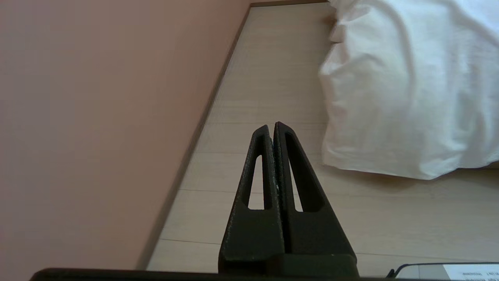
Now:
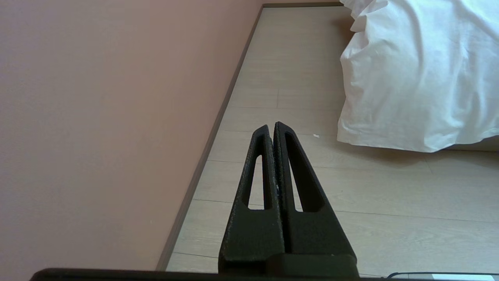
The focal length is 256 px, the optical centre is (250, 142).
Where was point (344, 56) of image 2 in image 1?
[322, 72]
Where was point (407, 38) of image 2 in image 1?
[394, 51]
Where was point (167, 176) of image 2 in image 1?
[116, 227]
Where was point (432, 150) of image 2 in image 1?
[430, 176]
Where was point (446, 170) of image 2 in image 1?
[448, 194]
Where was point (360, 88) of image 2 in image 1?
[343, 109]
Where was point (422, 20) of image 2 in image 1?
[412, 29]
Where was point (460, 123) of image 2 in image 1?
[463, 146]
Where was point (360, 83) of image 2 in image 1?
[342, 103]
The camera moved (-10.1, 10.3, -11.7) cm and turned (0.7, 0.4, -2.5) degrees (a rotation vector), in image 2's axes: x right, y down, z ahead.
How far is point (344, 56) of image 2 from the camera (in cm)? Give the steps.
Match in image 1: (322, 72)
Lens distortion: small
Corrected for the turn = (322, 72) rotated by (-0.7, -0.4, 2.5) degrees = (323, 79)
Shift in y = 79 - 56 = 23 px
Pixels from centre = 79 - 142 = -63 px
Depth = (focal length × move down - pixels from centre × move ahead) / shift = (256 × 10.3 - (-63) × (-11.7)) / 23 = (2636.8 - 737.1) / 23 = 1899.7 / 23 = 82.6 cm
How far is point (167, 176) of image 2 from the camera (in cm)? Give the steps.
Match in image 1: (116, 227)
Lens distortion: small
Corrected for the turn = (116, 227) rotated by (-0.7, -0.4, 2.5) degrees = (109, 225)
Shift in x = 109 - 167 = -58 px
Pixels from centre = 109 - 250 = -141 px
Depth = (focal length × move right - pixels from centre × move ahead) / shift = (256 × (-10.1) - (-141) × (-11.7)) / (-58) = (-2585.6 - 1649.7) / (-58) = -4235.3 / (-58) = 73.0 cm
